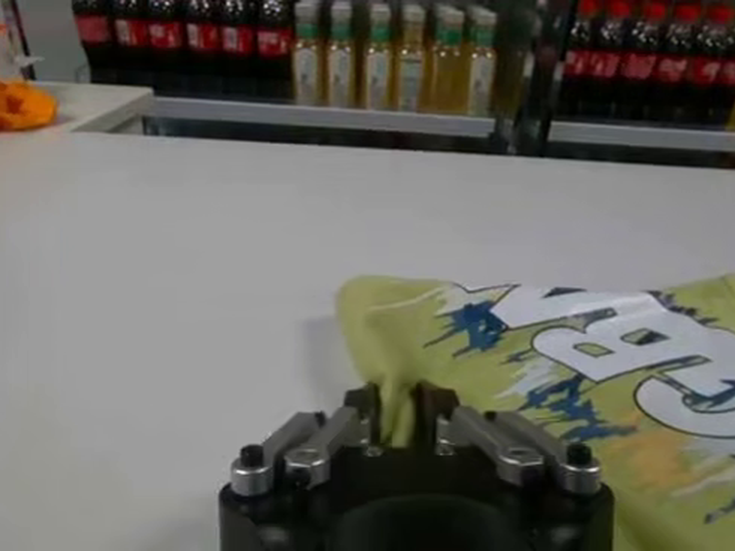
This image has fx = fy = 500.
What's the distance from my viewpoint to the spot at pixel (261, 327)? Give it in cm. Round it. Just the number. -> 28
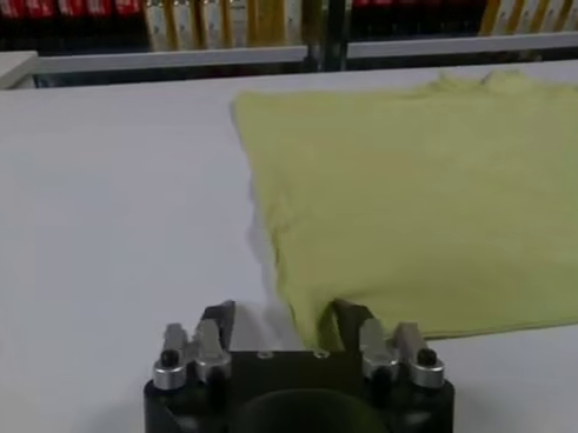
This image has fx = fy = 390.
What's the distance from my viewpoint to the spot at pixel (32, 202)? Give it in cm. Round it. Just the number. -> 33
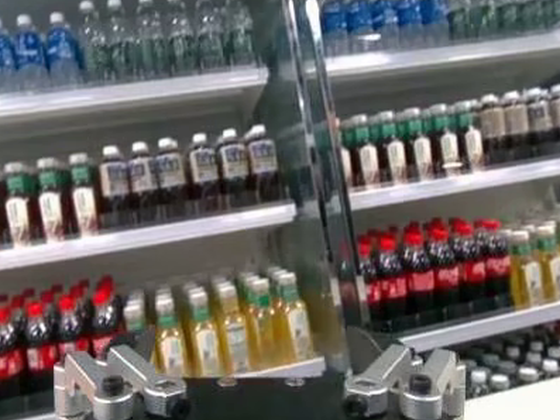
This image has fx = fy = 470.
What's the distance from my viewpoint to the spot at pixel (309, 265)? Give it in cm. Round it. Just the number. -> 108
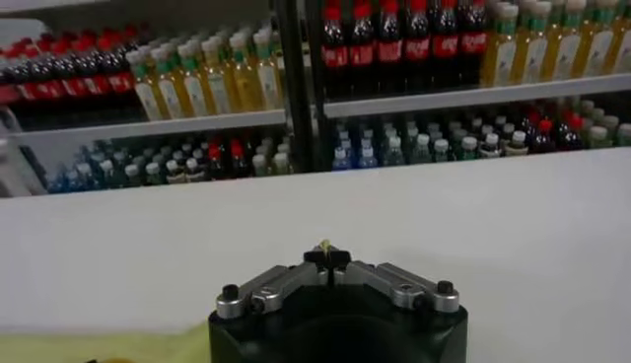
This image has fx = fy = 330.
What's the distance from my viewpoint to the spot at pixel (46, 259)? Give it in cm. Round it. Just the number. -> 36
